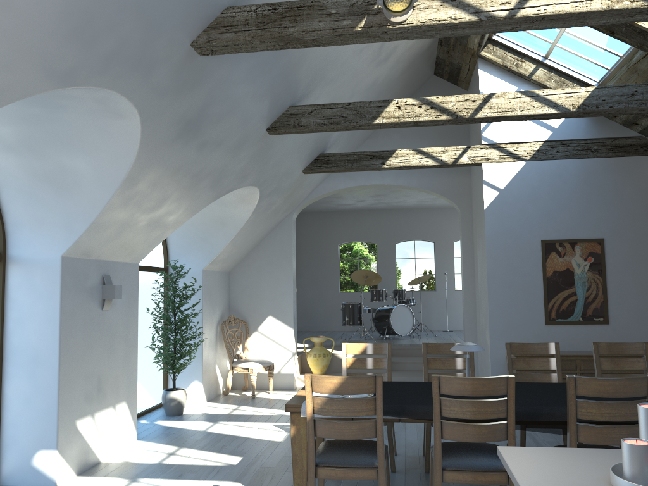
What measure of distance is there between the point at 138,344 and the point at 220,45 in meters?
4.43

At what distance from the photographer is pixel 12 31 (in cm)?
258

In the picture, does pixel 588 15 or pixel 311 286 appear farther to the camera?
pixel 311 286

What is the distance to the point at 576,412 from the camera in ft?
10.3

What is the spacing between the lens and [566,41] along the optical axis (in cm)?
645

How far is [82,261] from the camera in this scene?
483cm

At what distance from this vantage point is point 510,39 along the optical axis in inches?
278

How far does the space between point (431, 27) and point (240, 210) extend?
4344mm

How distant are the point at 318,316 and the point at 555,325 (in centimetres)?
755

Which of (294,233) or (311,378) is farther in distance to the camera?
(294,233)

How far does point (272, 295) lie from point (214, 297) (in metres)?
1.00

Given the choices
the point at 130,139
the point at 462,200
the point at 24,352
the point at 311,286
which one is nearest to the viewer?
the point at 130,139

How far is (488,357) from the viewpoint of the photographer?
23.5 feet

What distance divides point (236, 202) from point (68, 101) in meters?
3.64

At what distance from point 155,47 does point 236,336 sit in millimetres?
5979

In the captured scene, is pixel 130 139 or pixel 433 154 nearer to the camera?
pixel 130 139

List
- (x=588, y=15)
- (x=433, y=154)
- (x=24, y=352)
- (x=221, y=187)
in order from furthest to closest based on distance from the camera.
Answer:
1. (x=433, y=154)
2. (x=221, y=187)
3. (x=24, y=352)
4. (x=588, y=15)

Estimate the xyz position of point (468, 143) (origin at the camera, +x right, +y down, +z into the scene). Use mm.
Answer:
(2186, -1507, 8485)

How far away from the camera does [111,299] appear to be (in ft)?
16.8

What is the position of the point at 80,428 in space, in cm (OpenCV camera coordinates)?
(-205, 156, 473)

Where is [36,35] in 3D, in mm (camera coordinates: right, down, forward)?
(-1382, -999, 2697)

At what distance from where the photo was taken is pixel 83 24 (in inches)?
112

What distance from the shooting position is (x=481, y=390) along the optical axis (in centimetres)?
317
